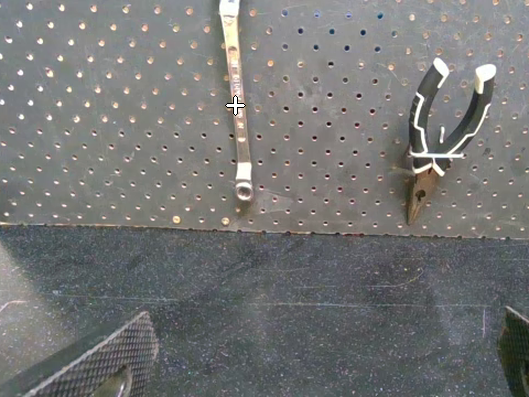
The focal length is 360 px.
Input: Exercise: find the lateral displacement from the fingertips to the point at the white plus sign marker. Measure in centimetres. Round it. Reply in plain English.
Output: Just about 9 centimeters left.
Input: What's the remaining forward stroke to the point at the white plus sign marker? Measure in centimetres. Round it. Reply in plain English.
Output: Estimated 24 centimeters.
